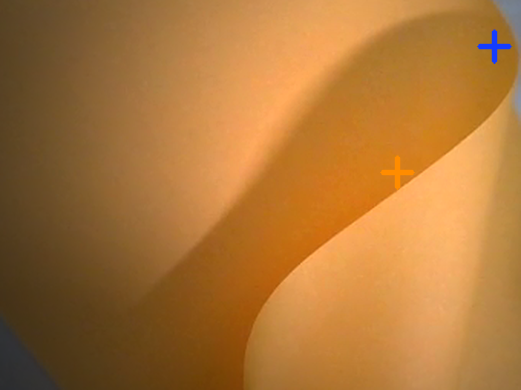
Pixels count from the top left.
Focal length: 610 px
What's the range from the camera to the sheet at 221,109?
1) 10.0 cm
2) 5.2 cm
1)
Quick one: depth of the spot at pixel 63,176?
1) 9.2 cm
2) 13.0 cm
1)
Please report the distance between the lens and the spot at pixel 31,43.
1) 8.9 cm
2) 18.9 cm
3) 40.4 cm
1)
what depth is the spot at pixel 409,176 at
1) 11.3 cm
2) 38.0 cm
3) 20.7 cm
1)
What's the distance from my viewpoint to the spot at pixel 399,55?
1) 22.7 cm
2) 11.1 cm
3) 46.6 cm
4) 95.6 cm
2)
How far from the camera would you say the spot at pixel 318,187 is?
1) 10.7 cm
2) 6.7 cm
1)
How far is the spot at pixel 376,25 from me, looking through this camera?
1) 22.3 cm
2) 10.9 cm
2)
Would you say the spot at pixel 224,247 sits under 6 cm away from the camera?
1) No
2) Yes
1)
